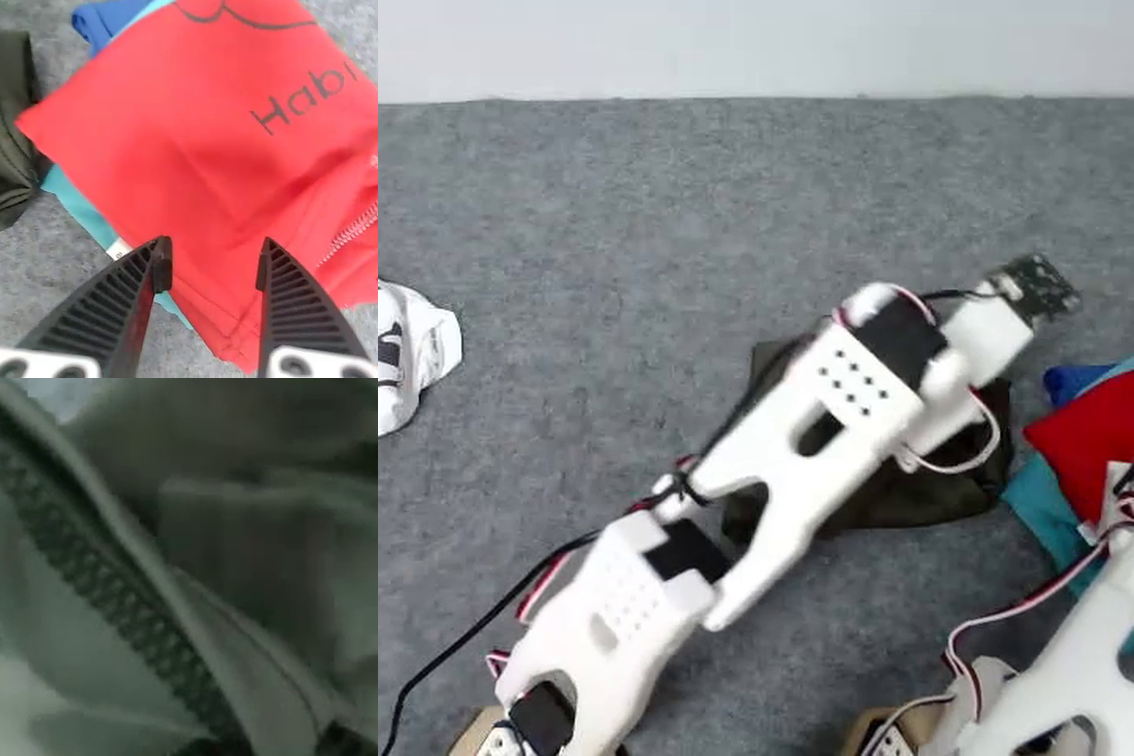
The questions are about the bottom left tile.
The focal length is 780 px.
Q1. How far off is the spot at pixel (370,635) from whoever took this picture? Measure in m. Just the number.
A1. 0.153

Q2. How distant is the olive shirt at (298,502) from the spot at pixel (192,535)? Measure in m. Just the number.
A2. 0.022

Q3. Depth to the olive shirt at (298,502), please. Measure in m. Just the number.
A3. 0.154

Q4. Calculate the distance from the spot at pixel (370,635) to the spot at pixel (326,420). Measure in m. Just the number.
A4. 0.047

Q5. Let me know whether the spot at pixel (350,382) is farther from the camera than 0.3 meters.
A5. No

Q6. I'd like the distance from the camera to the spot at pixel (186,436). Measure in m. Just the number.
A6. 0.163

